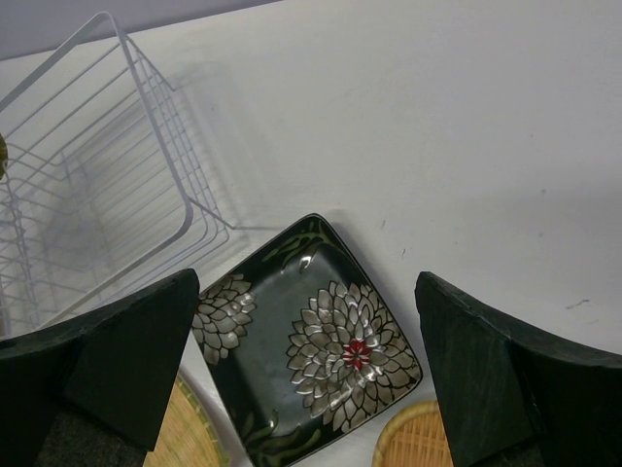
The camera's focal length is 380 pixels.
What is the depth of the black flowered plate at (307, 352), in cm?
36.5
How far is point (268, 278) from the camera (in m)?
0.403
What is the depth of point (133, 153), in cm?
52.6
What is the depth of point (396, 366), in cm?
33.7
